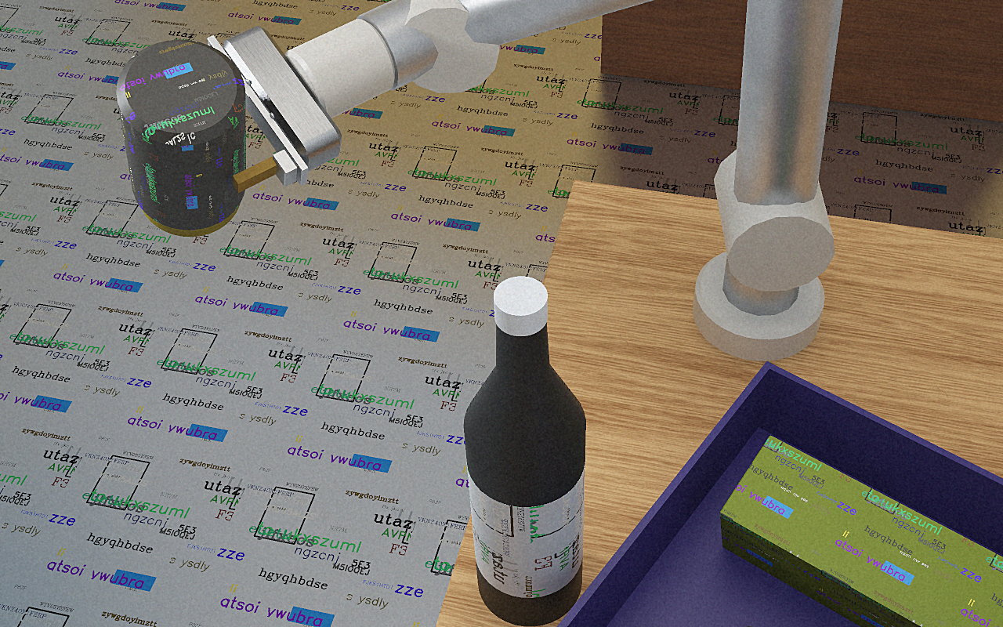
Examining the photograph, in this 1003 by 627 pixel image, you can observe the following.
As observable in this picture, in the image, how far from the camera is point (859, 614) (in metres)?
0.868

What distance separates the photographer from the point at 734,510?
87.9 cm

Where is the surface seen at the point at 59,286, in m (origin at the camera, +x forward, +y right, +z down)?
(2.308, -0.803, -0.049)

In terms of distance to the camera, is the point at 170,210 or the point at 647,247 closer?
the point at 170,210

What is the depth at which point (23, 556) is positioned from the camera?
75.66 inches

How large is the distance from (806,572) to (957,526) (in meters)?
0.144

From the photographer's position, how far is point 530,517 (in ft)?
2.615

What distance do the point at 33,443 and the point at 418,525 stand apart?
25.92 inches

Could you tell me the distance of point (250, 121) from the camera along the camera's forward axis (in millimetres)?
2612

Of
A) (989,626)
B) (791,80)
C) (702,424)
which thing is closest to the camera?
(989,626)

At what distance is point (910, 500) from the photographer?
948 millimetres

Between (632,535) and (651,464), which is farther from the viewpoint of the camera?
(651,464)

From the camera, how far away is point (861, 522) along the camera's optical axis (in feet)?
2.819

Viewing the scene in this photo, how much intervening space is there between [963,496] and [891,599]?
124mm

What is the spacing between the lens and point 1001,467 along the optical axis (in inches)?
38.47

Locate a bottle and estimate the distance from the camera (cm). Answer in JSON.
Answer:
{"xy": [526, 469], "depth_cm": 76.1}

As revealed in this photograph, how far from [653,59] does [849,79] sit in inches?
15.44

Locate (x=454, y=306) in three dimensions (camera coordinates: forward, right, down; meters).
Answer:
(2.242, -0.084, -0.013)
